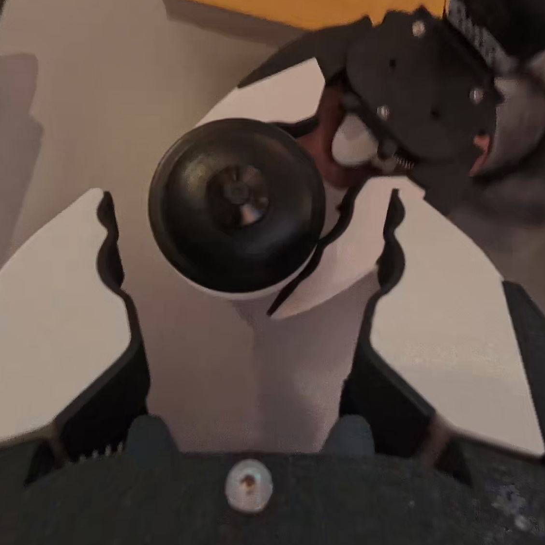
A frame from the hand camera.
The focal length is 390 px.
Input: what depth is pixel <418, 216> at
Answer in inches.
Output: around 4.2 in
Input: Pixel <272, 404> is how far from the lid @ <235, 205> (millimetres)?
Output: around 256 mm
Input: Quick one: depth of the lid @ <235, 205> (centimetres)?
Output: around 12.4 cm
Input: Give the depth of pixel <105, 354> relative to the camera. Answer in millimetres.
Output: around 71 mm
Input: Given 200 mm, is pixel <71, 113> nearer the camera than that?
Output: no
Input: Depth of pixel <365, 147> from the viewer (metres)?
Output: around 0.200 m
